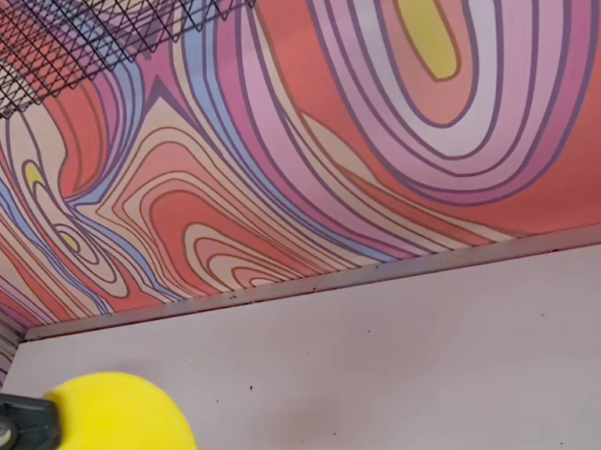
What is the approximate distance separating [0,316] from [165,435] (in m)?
0.813

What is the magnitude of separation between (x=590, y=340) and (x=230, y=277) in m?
0.399

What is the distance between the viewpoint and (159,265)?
26.91 inches

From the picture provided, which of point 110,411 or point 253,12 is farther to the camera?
point 253,12

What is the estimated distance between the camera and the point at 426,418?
1.539ft

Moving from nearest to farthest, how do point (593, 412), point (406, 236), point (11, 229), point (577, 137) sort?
point (593, 412) < point (577, 137) < point (406, 236) < point (11, 229)

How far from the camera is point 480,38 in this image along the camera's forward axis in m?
0.446

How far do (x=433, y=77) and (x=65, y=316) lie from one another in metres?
0.637

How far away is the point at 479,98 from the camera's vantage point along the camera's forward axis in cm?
47.9

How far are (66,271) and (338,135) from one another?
440 millimetres

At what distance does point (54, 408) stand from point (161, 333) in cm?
54.1

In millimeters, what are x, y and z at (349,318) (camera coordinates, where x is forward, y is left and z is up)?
(573, -49, -98)

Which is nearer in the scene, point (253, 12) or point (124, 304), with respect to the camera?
point (253, 12)

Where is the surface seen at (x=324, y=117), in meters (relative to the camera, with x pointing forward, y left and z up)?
(0.507, -0.017, 0.088)

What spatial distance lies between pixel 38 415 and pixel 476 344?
0.422 metres

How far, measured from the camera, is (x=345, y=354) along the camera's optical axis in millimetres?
546

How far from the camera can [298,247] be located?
626 millimetres

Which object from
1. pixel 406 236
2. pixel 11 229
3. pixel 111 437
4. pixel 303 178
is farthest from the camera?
pixel 11 229

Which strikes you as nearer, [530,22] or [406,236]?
[530,22]

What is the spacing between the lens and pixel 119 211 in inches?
24.48

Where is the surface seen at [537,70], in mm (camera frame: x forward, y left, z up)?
(458, -178, 107)

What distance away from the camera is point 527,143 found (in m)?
0.502

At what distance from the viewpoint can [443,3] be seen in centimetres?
43.1
